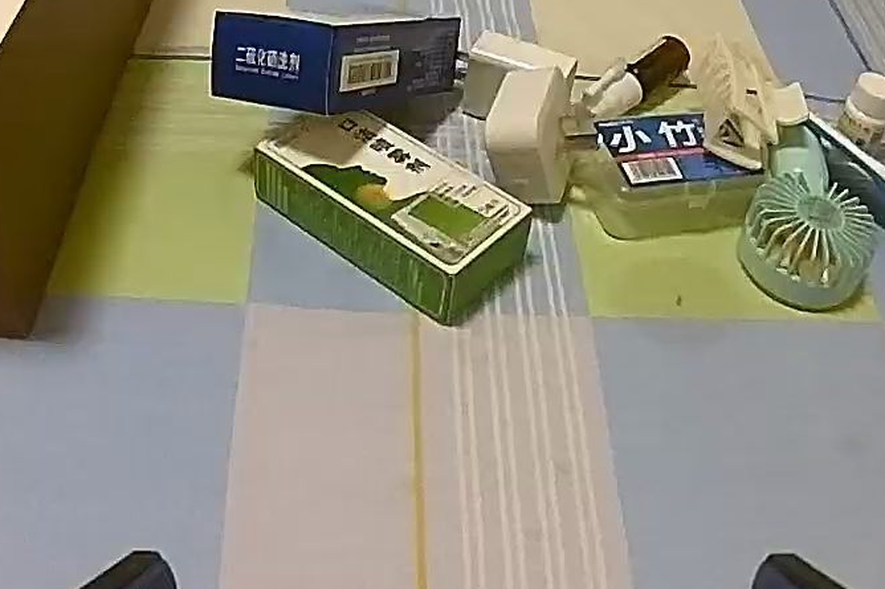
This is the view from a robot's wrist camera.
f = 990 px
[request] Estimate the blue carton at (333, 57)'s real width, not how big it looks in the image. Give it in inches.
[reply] Roughly 1.5 in.
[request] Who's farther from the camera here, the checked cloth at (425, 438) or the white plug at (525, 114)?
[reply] I think the white plug.
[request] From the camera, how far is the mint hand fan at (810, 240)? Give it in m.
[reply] 0.428 m from the camera.
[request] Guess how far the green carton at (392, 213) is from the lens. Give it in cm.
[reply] Maybe 40.7 cm.
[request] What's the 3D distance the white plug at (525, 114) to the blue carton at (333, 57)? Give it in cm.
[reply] They're about 9.2 cm apart.
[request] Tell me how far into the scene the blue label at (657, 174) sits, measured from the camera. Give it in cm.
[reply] Looks like 44.7 cm.
